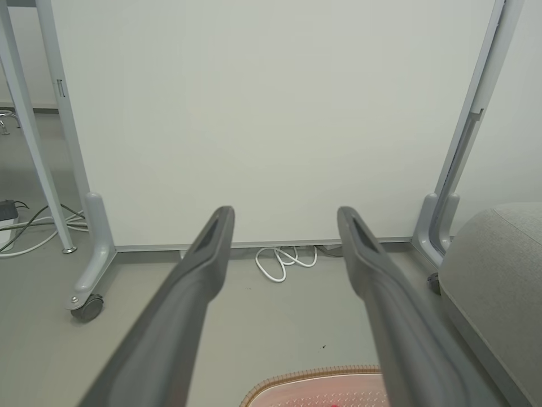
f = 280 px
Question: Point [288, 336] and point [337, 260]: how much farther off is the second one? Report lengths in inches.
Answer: 9.4 inches

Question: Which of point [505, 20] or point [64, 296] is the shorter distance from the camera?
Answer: point [505, 20]

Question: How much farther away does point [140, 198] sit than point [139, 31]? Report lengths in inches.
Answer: 7.1 inches

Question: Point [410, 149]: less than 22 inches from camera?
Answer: no

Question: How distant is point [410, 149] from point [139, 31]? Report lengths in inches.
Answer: 28.1 inches

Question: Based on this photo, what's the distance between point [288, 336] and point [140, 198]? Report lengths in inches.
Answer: 20.0 inches

